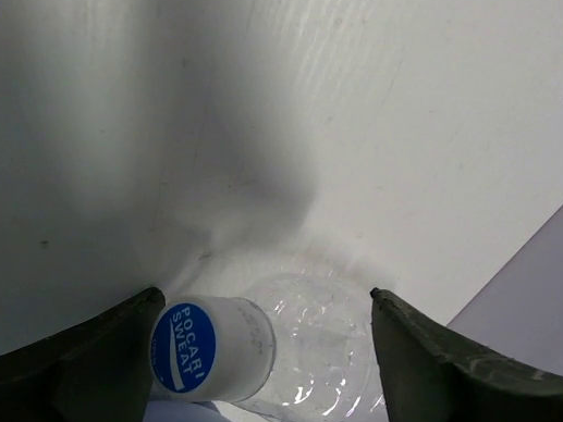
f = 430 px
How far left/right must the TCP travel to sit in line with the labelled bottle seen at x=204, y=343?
left 0.4 inches
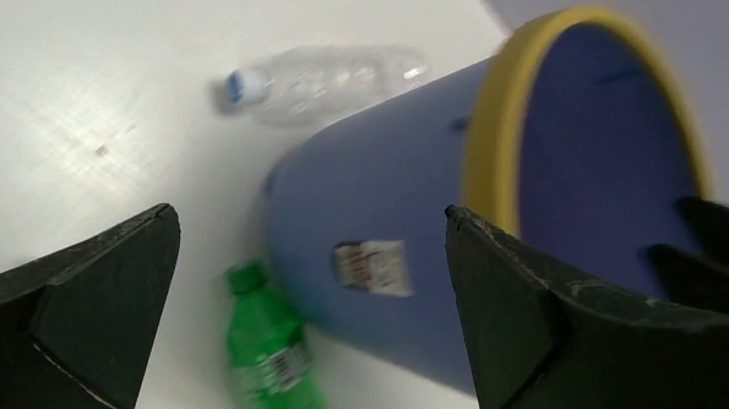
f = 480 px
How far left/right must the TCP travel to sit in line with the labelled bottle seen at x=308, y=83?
left 0.5 inches
